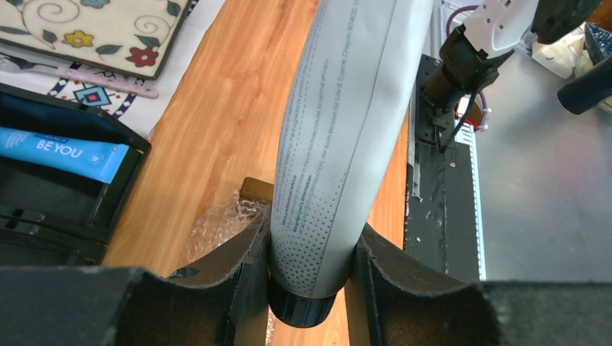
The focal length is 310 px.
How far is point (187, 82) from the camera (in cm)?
43.8
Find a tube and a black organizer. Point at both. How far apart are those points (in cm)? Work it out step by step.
Tube: pixel (356, 75), depth ≈ 7.6 cm
Black organizer: pixel (60, 207), depth ≈ 33.2 cm
Difference across the image ≈ 28.7 cm
Depth difference = 33.2 − 7.6 = 25.6 cm
Distance = √(difference across the image² + depth difference²) = √(28.7² + 25.6²) = 38.5 cm
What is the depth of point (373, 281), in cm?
7.9
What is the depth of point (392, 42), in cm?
7.3
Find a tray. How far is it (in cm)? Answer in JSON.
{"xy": [113, 35], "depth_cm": 42.2}
